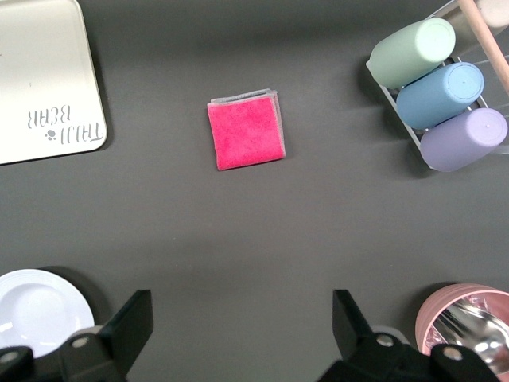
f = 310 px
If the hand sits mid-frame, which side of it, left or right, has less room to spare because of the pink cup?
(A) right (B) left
A
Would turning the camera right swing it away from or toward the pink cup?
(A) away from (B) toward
B
